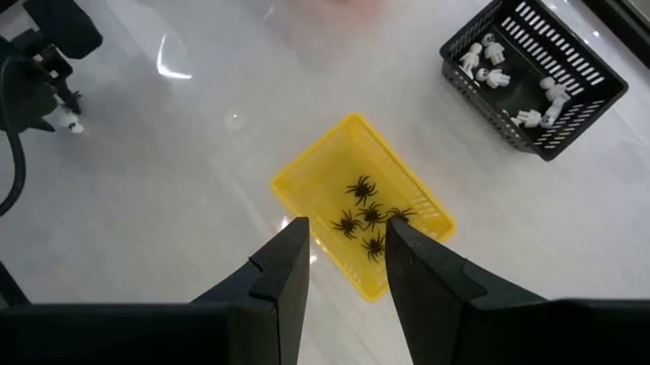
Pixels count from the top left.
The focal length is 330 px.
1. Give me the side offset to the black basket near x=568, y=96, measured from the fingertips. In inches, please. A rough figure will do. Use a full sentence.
Taken left-right from the claw, the black basket near x=568, y=96 is located 10in right.
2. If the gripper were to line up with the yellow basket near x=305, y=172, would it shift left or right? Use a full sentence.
In the photo, the yellow basket near x=305, y=172 is found to the left of the gripper.
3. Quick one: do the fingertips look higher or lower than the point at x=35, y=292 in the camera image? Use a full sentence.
The fingertips are higher in the camera image.
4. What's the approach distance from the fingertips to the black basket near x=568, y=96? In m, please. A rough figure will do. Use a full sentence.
Moving straight along its axis, the tool tip reaches the level of the black basket near x=568, y=96 after 0.28m.
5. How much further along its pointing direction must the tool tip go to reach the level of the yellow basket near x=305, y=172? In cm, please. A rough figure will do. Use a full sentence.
The axial distance from the jaws to the yellow basket near x=305, y=172 is 25cm.
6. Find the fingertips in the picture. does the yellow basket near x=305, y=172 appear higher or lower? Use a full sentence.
The yellow basket near x=305, y=172 is higher in the picture.
